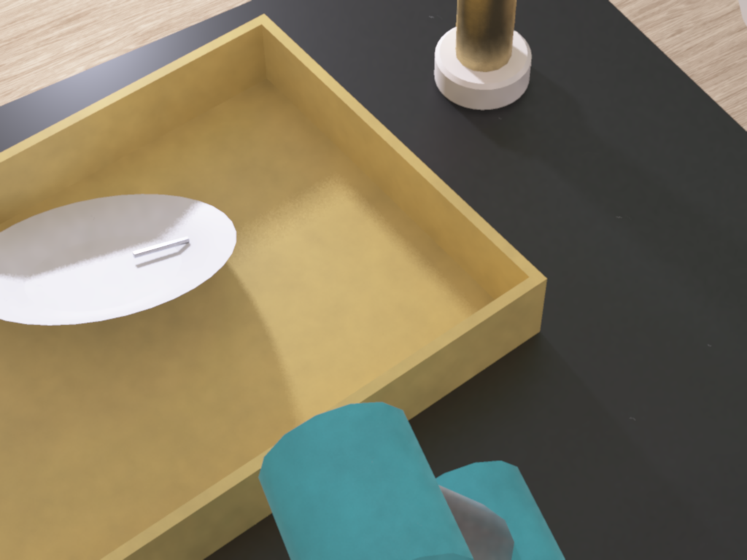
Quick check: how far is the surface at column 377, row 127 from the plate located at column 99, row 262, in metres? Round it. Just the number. 0.3
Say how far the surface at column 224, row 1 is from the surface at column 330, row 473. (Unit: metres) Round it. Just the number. 1.8
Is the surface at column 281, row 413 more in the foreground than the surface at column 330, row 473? No.
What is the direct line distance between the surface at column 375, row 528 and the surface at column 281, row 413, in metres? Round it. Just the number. 0.4
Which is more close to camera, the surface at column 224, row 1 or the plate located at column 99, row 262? plate located at column 99, row 262
